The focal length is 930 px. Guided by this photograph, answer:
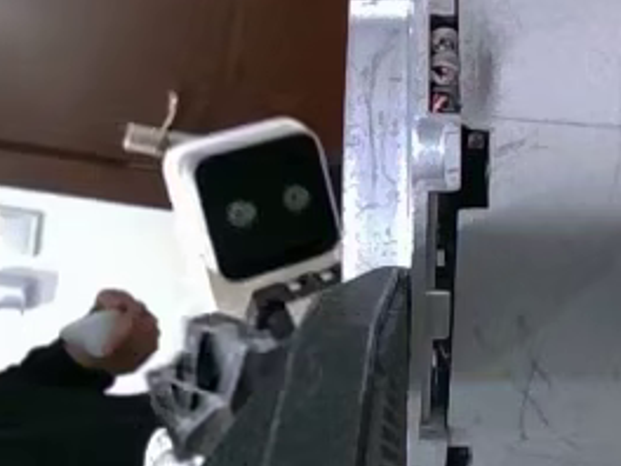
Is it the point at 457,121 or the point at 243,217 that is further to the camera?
the point at 243,217

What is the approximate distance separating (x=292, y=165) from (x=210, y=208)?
29 mm

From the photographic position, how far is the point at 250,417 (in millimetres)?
75

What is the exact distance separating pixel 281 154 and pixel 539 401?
0.20 m

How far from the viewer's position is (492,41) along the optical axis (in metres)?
0.10

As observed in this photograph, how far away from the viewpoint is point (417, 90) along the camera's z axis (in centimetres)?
9.6

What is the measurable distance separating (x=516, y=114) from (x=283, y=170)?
0.20 meters

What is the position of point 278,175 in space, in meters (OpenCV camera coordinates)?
(-0.009, -0.018, 0.297)

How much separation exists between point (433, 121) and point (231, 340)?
197 millimetres

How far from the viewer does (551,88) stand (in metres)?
0.10

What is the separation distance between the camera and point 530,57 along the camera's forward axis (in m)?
0.10

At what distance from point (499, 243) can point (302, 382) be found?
31mm

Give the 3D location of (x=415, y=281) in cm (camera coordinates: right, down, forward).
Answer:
(1.1, 0.5, 9.8)

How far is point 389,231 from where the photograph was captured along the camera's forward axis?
0.377 ft

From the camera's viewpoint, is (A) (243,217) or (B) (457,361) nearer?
(B) (457,361)

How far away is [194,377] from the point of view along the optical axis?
288mm

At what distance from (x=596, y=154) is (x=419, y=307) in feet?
0.08

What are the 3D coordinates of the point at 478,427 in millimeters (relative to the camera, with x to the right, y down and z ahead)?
(19, 22, 105)

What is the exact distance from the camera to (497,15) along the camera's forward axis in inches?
3.97

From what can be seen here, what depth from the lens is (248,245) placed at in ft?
0.96
